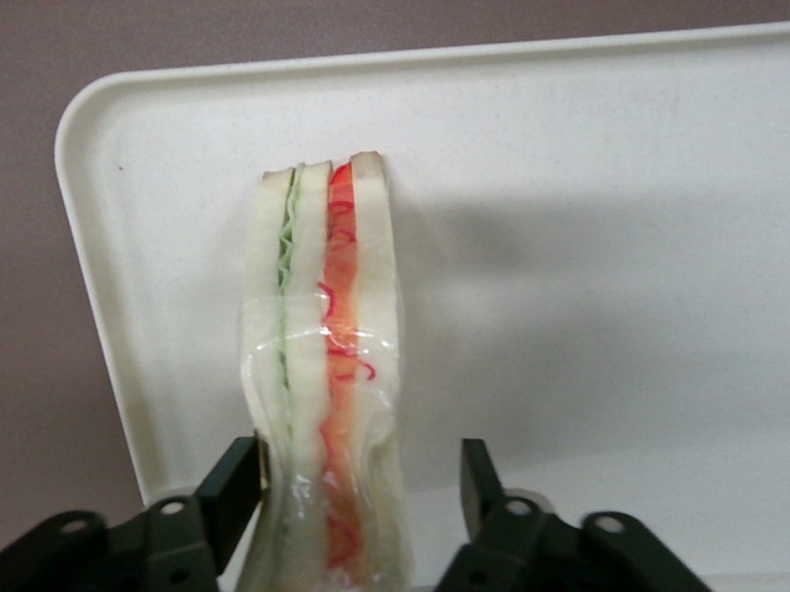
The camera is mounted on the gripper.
How far sideways must you move the gripper to be aligned with the sandwich at (327, 345)? Left 8mm
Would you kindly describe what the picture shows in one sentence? The picture shows a sandwich in clear wrapping with green and reddish-orange fillings, lying on a white tray between two black gripper fingers.
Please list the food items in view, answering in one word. Sandwich
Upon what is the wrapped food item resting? A white tray
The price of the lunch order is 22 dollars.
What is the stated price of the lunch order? 22 dollars
